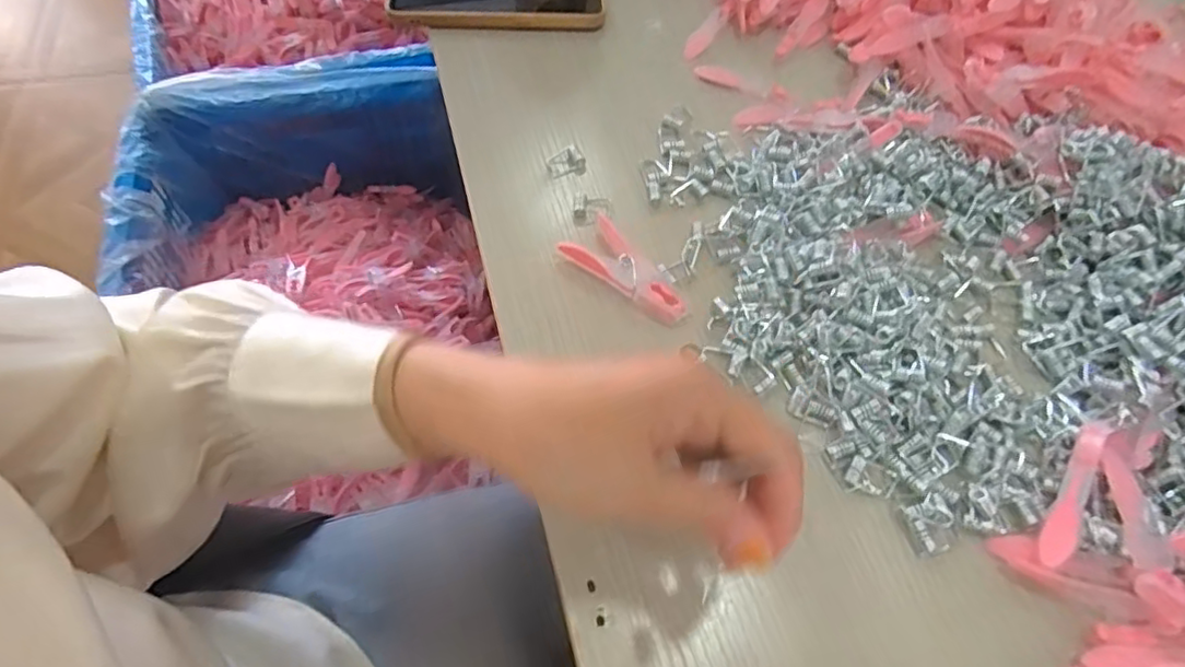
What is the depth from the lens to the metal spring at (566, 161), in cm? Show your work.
Opposite edges: (545, 162), (586, 162)
Real span across the line of sight ≈ 2.5 cm
Apparent span = 586 − 545 = 41 px
Focal length ≈ 660 px
Depth = focal length × real span / apparent span = 660 × 2.5 / 41 = 40.2 cm
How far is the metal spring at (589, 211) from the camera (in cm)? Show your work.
Opposite edges: (571, 209), (610, 209)
Real span across the line of sight ≈ 2.3 cm
Apparent span = 610 − 571 = 39 px
Depth = focal length × real span / apparent span = 660 × 2.3 / 39 = 38.9 cm
